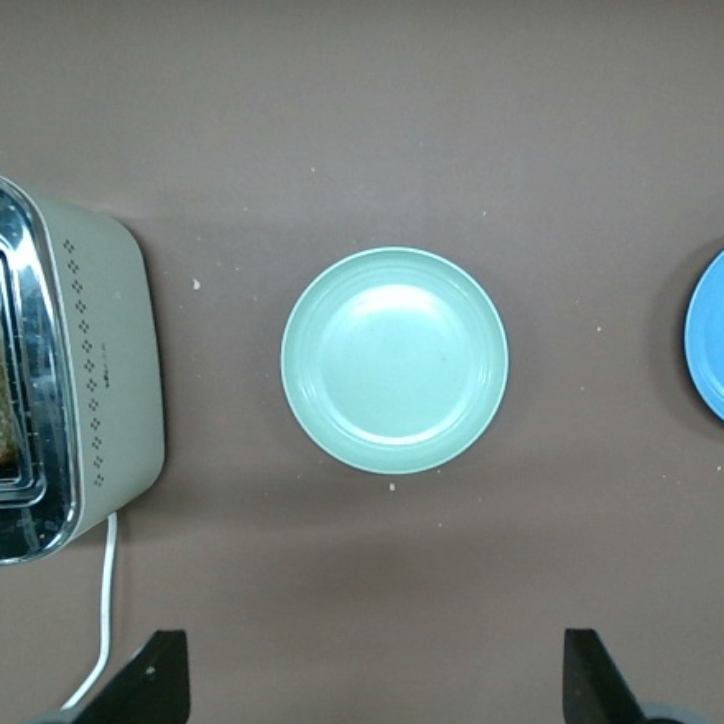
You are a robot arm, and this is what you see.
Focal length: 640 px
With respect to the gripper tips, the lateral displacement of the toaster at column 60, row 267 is 9 in left.
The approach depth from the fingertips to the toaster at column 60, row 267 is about 10 in.
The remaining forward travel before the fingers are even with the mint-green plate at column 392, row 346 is 16 in.
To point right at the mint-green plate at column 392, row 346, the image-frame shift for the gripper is up.
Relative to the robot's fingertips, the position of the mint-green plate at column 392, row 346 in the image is higher.
